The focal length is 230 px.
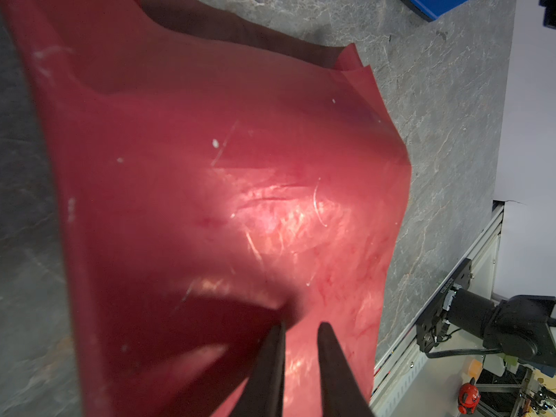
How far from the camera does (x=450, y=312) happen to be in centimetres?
39.1

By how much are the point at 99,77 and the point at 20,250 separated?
97mm

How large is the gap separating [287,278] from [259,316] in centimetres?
1.6

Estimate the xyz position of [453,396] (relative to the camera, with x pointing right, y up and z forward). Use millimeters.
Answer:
(452, -451, 574)

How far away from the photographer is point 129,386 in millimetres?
68

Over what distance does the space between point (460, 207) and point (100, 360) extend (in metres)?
0.479

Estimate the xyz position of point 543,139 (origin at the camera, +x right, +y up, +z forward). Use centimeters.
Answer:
(52.0, 12.7, 41.7)

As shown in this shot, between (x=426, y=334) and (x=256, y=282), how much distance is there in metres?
0.425

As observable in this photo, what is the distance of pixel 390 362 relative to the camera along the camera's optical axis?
341 millimetres

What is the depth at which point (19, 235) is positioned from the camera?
109 millimetres

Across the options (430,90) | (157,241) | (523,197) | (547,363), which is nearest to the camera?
(157,241)

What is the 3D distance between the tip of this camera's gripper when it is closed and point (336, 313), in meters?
0.031

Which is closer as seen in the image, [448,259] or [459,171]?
[459,171]

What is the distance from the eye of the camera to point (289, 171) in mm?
80

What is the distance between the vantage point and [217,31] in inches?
5.21

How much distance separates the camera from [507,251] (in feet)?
1.860

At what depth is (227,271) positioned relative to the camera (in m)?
0.078

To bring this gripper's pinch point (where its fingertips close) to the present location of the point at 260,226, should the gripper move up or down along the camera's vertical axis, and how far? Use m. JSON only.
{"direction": "up", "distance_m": 0.044}

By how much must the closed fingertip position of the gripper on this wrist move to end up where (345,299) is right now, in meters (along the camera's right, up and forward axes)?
(0.028, 0.007, 0.022)

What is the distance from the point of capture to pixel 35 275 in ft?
0.373

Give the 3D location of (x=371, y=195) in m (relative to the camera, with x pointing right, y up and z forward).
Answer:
(0.043, 0.006, 0.105)

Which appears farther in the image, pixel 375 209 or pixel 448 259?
pixel 448 259

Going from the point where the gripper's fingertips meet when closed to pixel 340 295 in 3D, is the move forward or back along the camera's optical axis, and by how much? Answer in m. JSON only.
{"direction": "forward", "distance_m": 0.020}

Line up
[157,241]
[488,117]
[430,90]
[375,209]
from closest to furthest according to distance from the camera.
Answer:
[157,241] → [375,209] → [430,90] → [488,117]

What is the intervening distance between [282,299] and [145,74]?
8.2 centimetres

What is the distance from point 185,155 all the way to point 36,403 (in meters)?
0.148

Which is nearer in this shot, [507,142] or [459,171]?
[459,171]
